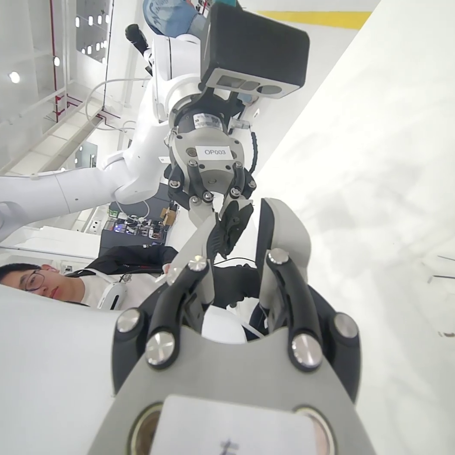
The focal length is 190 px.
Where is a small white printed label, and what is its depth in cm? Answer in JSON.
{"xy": [216, 151], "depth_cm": 18.9}
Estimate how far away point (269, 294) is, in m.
0.084
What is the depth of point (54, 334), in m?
0.252
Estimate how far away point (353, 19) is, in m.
1.343
